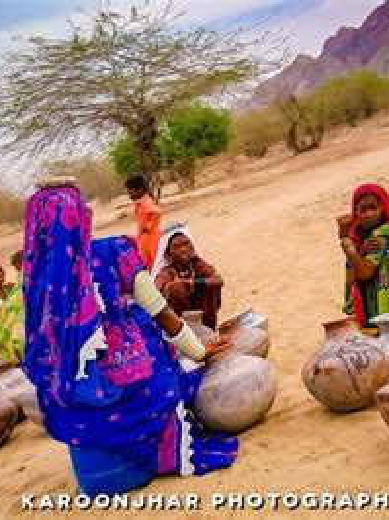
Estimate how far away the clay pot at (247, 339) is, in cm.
439.8
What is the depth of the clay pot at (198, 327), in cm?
395.5
